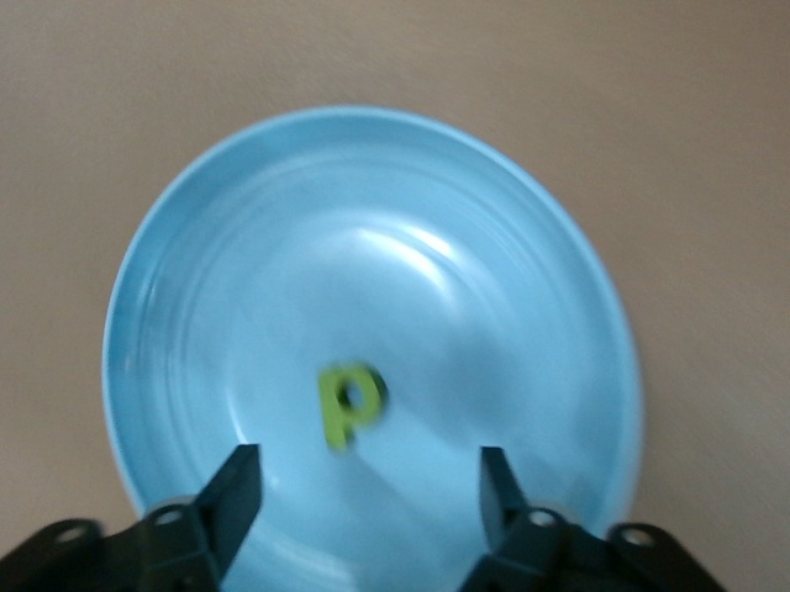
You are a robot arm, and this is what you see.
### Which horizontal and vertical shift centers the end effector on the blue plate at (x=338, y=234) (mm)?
left 13, then up 86

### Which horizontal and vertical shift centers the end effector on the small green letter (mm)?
left 11, then up 16

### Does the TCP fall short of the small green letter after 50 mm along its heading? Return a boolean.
False

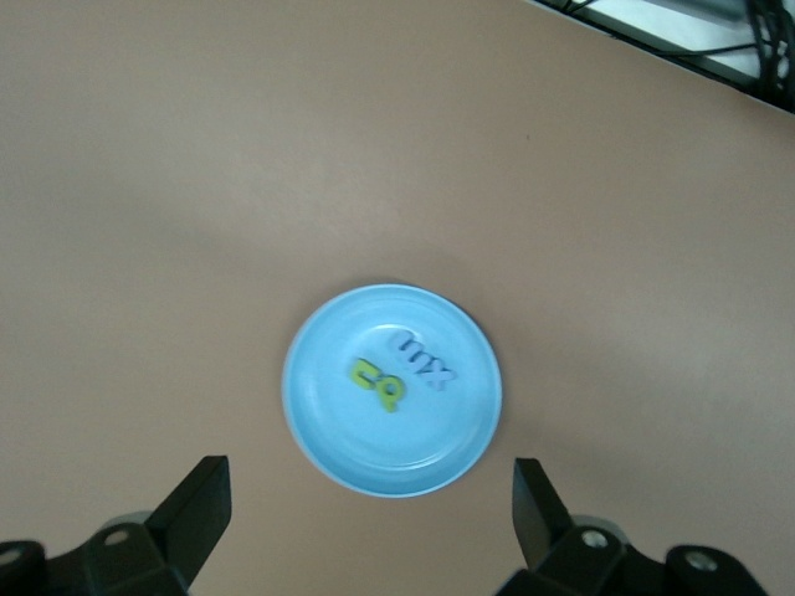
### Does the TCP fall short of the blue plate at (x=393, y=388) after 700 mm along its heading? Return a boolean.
False

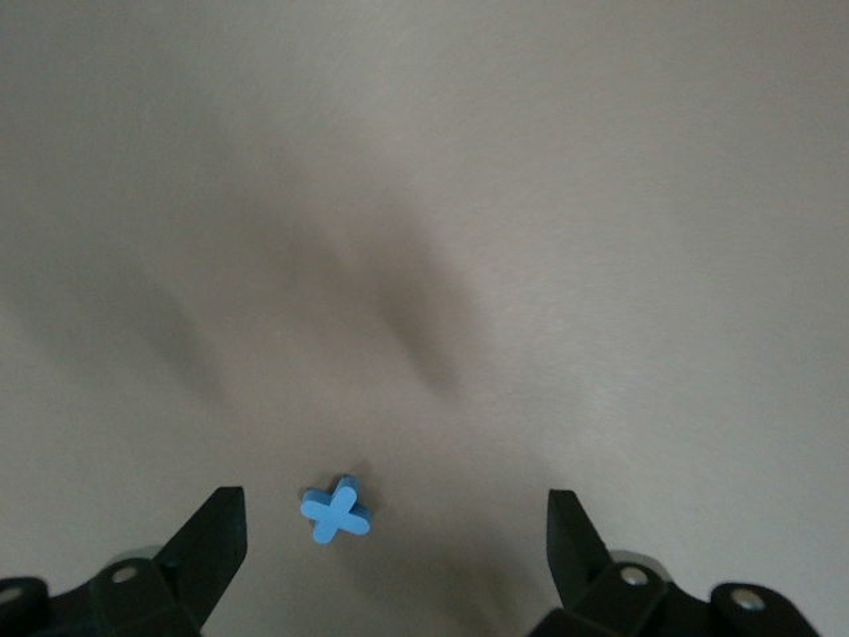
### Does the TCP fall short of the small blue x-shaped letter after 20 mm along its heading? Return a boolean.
True

